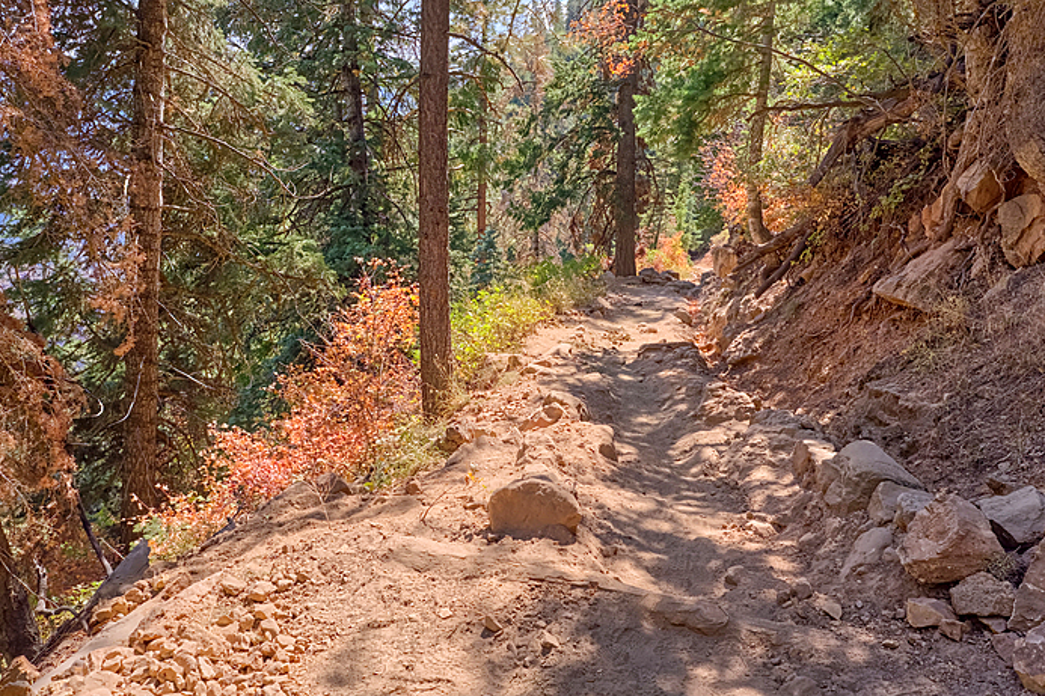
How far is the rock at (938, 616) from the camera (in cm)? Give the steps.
Endpoints: (905, 606), (964, 626)
True span ≈ 29.5 cm
Span in pixels = √((964 − 905)² + (626 − 606)²) = 62 px
Focal length ≈ 660 px
Distance from the camera = focal length × true span / span in pixels = 660 × 29.5 / 62 = 314.0 cm
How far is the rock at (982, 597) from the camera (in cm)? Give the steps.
Endpoints: (950, 595), (1014, 595)
True span ≈ 30.1 cm
Span in pixels = 1014 − 950 = 64 px
Distance from the camera = focal length × true span / span in pixels = 660 × 30.1 / 64 = 310.4 cm
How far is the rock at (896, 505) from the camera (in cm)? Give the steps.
Endpoints: (876, 486), (930, 501)
True span ≈ 33.9 cm
Span in pixels = √((930 − 876)² + (501 − 486)²) = 56 px
Distance from the camera = focal length × true span / span in pixels = 660 × 33.9 / 56 = 399.5 cm
